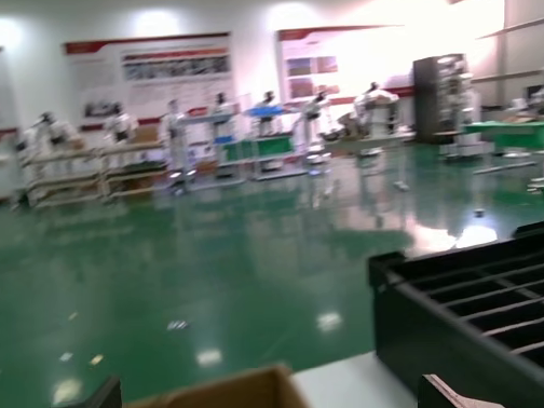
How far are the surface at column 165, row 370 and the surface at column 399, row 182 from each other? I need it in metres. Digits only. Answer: 4.315
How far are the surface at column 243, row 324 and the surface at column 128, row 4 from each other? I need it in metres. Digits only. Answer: 6.137
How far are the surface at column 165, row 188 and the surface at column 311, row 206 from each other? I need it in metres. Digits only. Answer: 2.796
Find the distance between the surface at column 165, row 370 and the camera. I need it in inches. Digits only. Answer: 83.2
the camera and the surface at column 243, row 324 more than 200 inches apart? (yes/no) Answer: no
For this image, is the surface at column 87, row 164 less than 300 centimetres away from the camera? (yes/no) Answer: no
